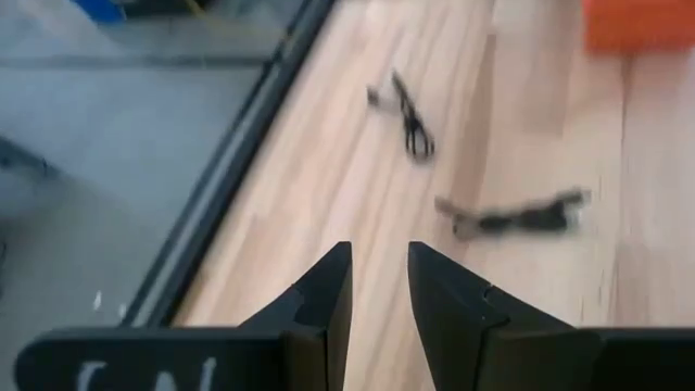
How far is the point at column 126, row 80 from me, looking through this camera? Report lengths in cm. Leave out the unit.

247.7

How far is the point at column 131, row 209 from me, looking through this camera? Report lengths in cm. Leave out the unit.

180.4

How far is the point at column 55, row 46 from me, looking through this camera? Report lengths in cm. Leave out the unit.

313.6

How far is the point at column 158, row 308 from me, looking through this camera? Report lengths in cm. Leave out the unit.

36.9

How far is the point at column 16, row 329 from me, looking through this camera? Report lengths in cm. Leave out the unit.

163.2

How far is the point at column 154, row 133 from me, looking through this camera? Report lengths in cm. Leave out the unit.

207.0

